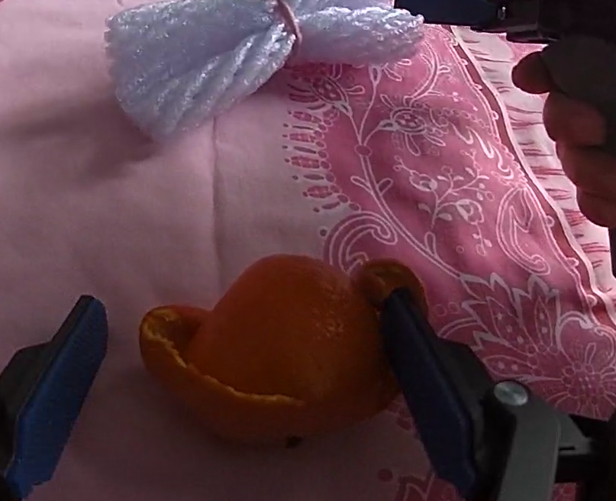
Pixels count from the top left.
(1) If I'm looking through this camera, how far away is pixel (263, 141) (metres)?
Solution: Depth: 0.179 m.
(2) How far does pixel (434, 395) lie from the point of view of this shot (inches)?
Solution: It's about 3.5 in away.
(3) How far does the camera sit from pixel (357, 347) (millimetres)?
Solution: 110 mm.
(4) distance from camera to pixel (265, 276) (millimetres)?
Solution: Estimated at 113 mm.
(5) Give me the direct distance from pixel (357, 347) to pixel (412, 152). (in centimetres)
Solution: Approximately 12.3 cm.
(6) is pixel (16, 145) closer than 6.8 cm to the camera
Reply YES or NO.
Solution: NO
